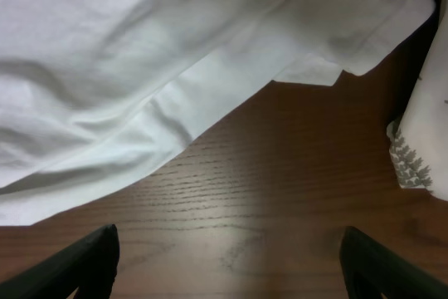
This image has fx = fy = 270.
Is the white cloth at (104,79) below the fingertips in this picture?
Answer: No
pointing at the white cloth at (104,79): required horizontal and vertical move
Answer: Left by 0.093 m and up by 0.035 m
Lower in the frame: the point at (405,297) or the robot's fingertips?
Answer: The point at (405,297)
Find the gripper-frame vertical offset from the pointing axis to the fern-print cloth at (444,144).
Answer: Up by 0.003 m
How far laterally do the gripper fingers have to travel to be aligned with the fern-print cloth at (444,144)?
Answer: Right by 0.137 m
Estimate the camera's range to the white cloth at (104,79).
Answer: Approx. 0.200 m
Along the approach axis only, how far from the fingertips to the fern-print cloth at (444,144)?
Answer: Approx. 0.085 m
